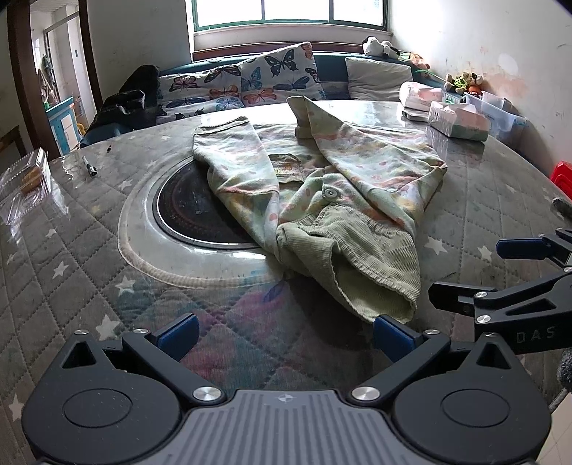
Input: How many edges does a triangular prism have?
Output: A triangular prism has nine edges.
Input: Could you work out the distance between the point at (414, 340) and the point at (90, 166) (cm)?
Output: 53.1 cm
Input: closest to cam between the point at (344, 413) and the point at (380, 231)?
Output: The point at (344, 413)
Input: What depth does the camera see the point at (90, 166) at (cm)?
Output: 39.0 cm
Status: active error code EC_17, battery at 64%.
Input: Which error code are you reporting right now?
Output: The active error code is EC_17.
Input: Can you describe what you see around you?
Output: A garment with a pale, multicoloured pattern lies on a dark quilted covering printed with stars, with black gripper parts in the foreground and another black mechanical part at the right. Behind it are a sofa with patterned cushions, tissue packs, a bluish plastic bin and some soft toys. A window is set in the far wall.
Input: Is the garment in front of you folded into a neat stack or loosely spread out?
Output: Loosely spread out
